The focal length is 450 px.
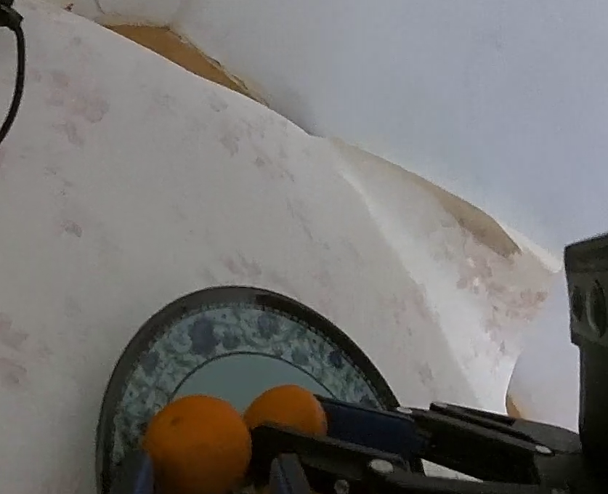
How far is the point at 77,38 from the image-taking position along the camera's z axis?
0.220m

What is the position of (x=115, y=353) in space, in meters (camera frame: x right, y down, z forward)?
(-0.071, 0.039, 0.154)

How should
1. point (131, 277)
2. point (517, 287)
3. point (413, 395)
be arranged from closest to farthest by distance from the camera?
1. point (131, 277)
2. point (413, 395)
3. point (517, 287)

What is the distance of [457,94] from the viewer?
0.367 meters

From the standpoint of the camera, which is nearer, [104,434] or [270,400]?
[104,434]

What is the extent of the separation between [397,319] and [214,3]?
0.348m

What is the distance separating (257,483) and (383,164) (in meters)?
0.327

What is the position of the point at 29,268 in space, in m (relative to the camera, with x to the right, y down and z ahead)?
(-0.106, 0.004, 0.151)

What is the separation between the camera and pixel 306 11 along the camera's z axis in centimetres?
38.2

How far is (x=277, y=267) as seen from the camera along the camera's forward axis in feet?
0.872

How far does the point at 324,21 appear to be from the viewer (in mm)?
382

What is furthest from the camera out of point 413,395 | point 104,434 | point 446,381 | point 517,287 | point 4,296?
point 517,287

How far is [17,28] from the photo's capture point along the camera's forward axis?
0.158 metres

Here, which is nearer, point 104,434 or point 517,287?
point 104,434

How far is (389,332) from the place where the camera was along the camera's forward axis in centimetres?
31.6

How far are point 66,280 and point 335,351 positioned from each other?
13.8 centimetres

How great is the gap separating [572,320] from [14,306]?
0.714 ft

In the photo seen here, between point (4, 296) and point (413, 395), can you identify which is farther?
point (413, 395)

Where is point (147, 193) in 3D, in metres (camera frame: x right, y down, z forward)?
(-0.080, -0.030, 0.223)

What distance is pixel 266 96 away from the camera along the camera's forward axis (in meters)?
0.431

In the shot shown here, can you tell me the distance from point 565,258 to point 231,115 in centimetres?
22.9

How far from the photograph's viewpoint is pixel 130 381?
0.136 m

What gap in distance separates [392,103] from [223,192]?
20.7 cm
